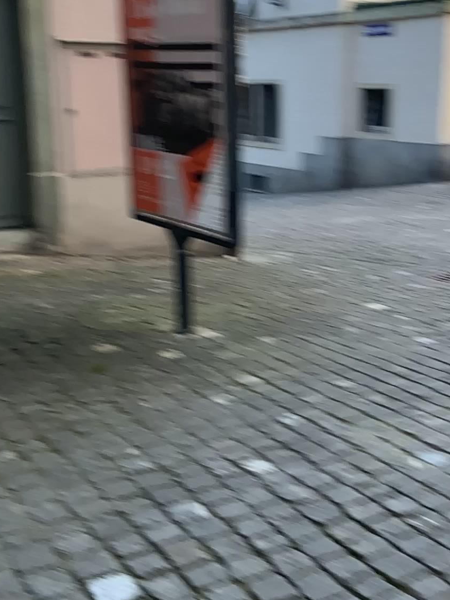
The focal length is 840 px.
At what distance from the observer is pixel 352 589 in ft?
6.75

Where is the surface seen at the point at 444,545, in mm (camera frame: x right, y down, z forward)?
(587, 657, 2260)

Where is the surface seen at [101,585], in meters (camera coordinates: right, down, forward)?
(-0.29, 0.68, 2.05)

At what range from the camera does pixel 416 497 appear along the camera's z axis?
252 centimetres

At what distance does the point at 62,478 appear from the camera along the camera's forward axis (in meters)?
2.59

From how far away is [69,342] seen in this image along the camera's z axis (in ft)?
12.8

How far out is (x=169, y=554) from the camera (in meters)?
2.19

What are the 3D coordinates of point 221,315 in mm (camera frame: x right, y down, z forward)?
(-19, 79, 4512)

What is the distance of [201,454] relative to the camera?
109 inches

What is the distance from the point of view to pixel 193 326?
4.25 metres

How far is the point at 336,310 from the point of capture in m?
4.70

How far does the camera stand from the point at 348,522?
2373 millimetres
